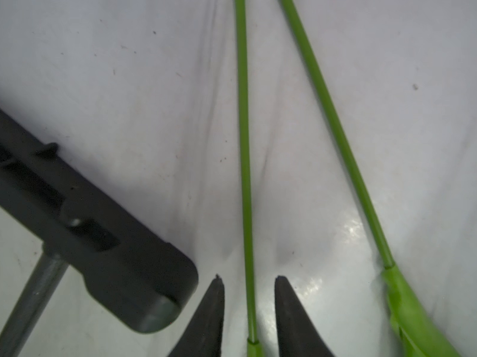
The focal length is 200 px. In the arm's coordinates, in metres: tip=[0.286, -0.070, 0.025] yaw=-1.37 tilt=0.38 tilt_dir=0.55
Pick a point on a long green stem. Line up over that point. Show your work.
Long green stem: pixel (329, 107)
Going straight down, the gripper lands at: (252, 272)
Error right in the image ≈ 0.036 m
Error up in the image ≈ 0.080 m
Image right, in the arm's axes = (cos(yaw), sin(yaw)) = (cos(-1.37), sin(-1.37)) = (0.199, -0.980)
Image up, in the arm's axes = (-sin(yaw), cos(yaw)) = (0.980, 0.199)
Move = error right · image right + error up · image up = 0.036 · (0.199, -0.980) + 0.080 · (0.980, 0.199) = (0.086, -0.019) m
New position = tip + move = (0.286, -0.070) + (0.086, -0.019) = (0.372, -0.089) m
Distance to move = √(0.086² + (-0.019)²) = 0.088 m
Lined up before the move (within 0.02 m)? 0.088 ≥ 0.02, so no
